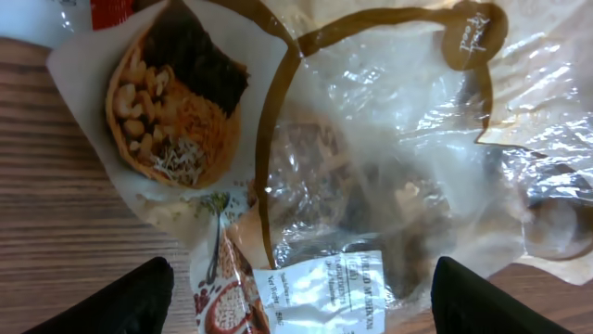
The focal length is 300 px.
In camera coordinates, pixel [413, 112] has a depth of 4in.
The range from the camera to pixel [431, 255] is 4in.
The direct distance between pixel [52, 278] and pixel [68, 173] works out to 2in.
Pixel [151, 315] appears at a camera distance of 3in.
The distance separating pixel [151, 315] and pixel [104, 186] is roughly 2in.
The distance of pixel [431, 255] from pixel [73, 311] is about 4in.
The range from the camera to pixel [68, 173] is 4in.
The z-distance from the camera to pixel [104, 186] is 4in.
